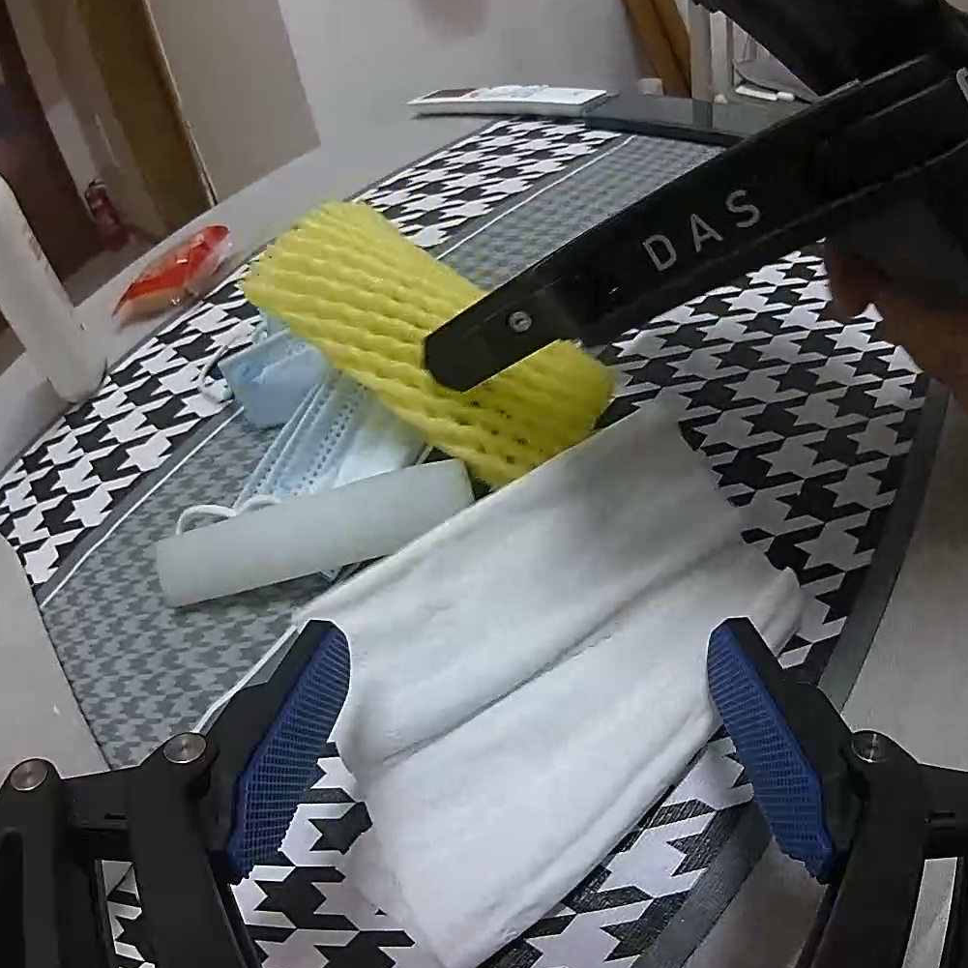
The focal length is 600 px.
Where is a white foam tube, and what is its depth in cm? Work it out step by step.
Location: (368, 518)
Endpoints: (305, 495), (325, 570)
Span in the image = sqrt((325 - 305)**2 + (570 - 495)**2) = 78 px
Real span ~ 2.2 cm
Depth = focal length * real span / span in the image = 600 * 2.2 / 78 = 16.9 cm
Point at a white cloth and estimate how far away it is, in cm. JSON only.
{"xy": [530, 697], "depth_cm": 12.8}
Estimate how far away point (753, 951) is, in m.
0.090
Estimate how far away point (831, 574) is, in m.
0.147
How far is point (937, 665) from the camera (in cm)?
12.3
